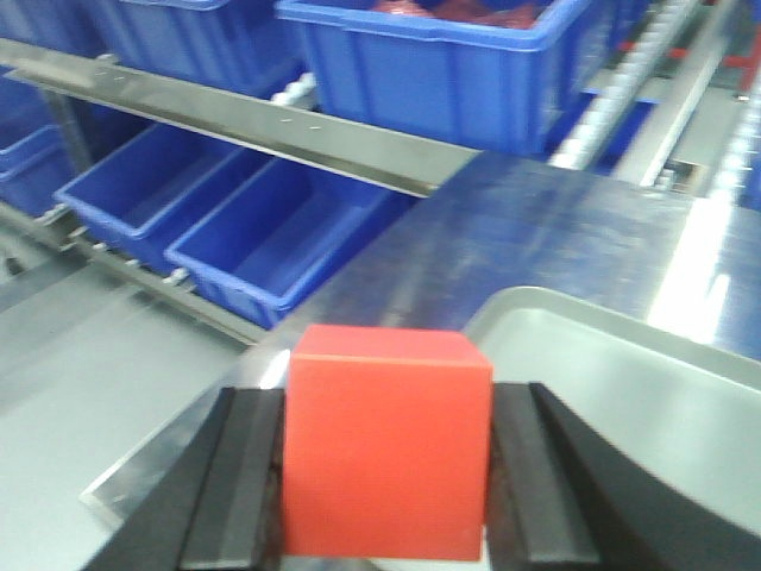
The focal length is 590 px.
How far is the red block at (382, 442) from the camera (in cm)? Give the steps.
Actual span: about 3.6 cm
Endpoints: (284, 439), (489, 447)
Span in the image = sqrt((489 - 284)^2 + (447 - 439)^2) = 205 px
Depth = focal length * actual span / span in the image = 590 * 3.6 / 205 = 10.4 cm
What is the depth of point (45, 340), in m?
1.575
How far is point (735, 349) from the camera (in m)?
0.406
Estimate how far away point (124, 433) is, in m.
1.334
